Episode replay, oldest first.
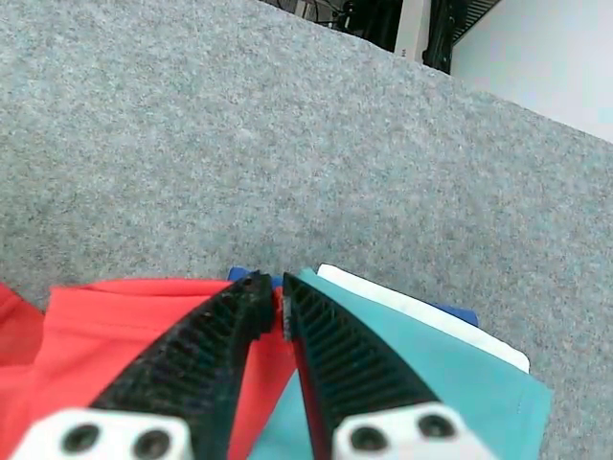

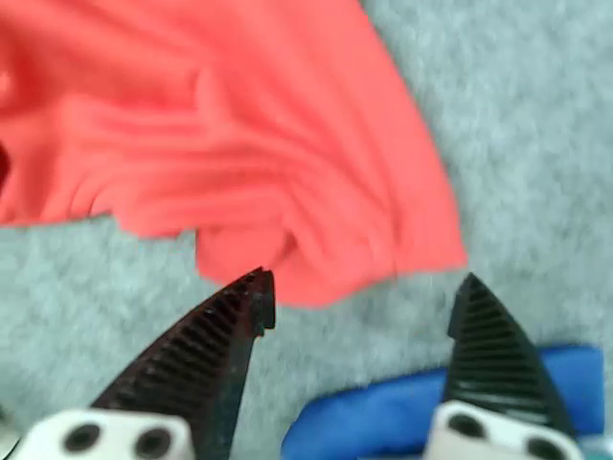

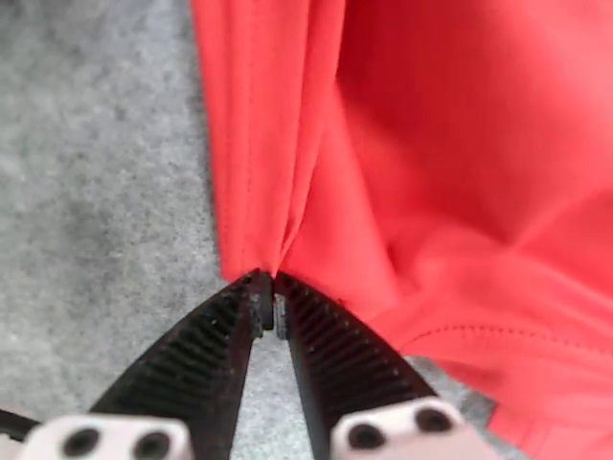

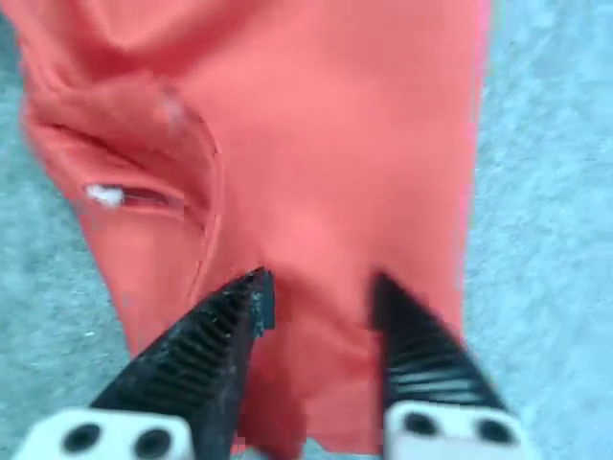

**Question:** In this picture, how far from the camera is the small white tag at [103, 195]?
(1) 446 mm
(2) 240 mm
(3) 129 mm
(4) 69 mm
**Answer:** 3

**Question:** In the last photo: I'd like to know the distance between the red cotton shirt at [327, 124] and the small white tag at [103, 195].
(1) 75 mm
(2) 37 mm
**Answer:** 1

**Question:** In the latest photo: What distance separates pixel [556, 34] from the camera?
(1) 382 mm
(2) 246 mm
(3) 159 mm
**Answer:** 3

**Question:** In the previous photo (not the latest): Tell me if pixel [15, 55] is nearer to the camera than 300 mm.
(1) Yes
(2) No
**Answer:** 1

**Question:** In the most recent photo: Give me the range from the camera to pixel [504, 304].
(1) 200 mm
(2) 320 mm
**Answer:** 1

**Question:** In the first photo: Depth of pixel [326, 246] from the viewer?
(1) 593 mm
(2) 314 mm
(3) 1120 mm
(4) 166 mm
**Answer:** 2

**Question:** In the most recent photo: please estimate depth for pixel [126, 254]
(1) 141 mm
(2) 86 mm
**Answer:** 1

